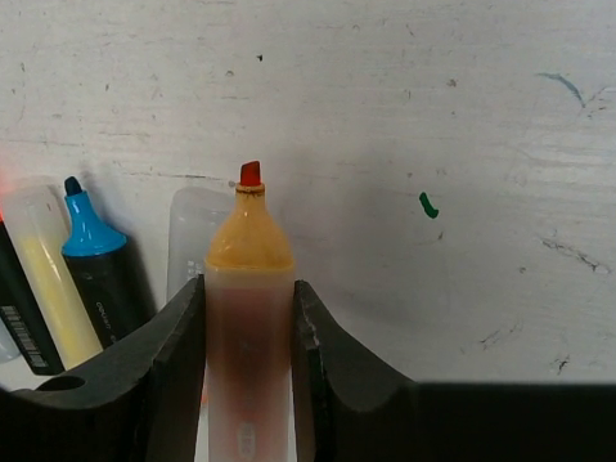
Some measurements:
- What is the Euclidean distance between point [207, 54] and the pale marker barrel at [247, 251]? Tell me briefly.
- I'd say 6.3 centimetres.
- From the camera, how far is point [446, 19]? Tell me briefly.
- That's 12.8 centimetres.
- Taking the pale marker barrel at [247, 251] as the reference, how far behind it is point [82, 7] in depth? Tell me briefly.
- Point [82, 7] is farther by 2.6 centimetres.
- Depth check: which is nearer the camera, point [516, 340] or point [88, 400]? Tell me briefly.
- Point [88, 400] is nearer.
